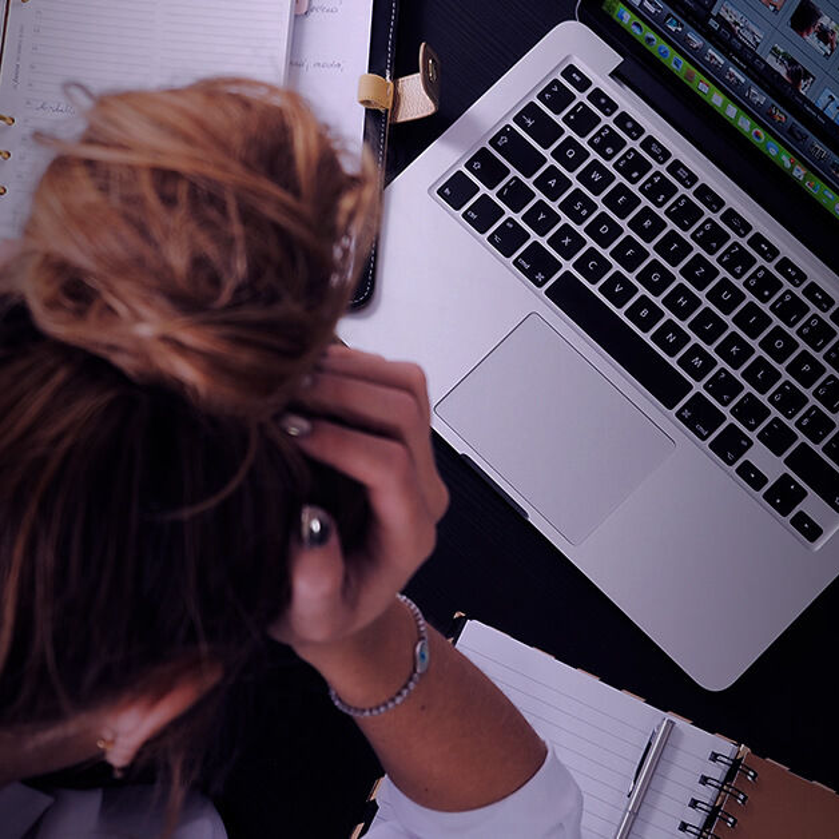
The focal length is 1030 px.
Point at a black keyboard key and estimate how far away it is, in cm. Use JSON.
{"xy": [619, 341], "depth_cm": 56.0}
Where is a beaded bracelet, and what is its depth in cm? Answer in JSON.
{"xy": [409, 682], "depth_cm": 47.9}
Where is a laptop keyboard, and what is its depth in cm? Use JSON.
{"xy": [691, 301], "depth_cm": 55.9}
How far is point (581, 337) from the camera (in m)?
0.56
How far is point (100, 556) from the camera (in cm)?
30.8
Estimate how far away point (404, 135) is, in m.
0.58
